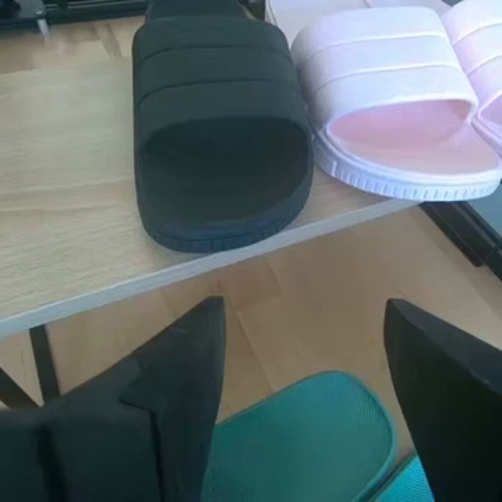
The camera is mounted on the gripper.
on the wrist cam picture how far up or down is the green slide at (303,432) from where the fingers aim
(in centimetres) A rough figure will do. Spell it out.
down by sixteen centimetres
Could you work out the full three-part move from my fingertips to the black slide at (219,127), in centimetres? A rough figure will do. Spell it out.
left by three centimetres, up by three centimetres, forward by thirteen centimetres
Tell me the distance between the camera and the green slide at (303,432). (in centimetres) A rough figure will do. Spell it out.
twenty-nine centimetres
